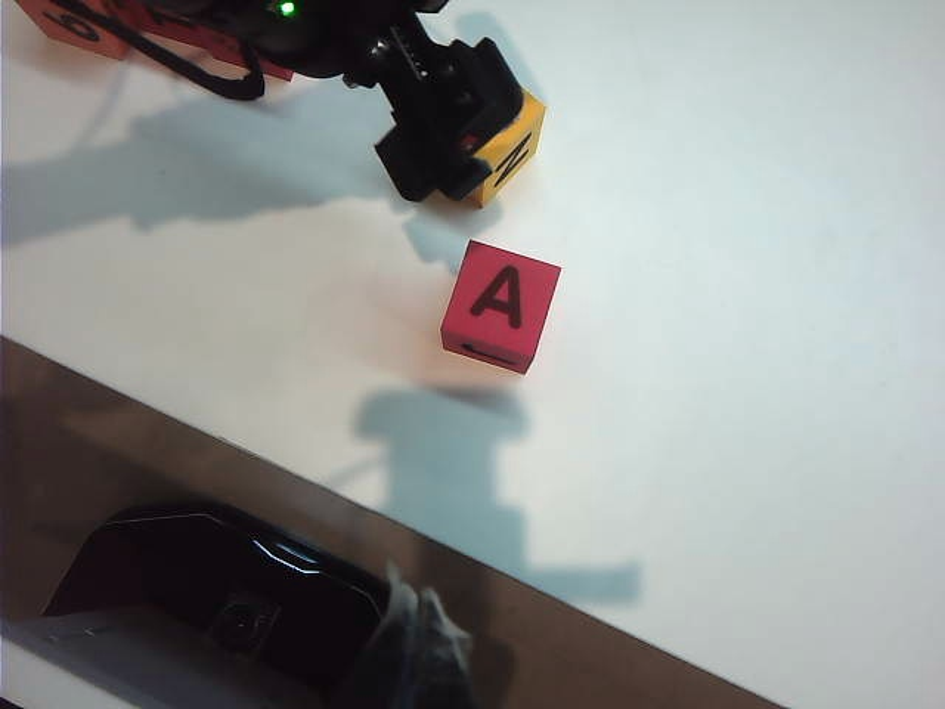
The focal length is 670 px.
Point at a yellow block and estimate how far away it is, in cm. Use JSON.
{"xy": [513, 146], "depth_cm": 36.3}
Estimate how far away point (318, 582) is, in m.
0.979
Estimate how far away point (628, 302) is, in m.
0.398
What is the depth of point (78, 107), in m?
0.412
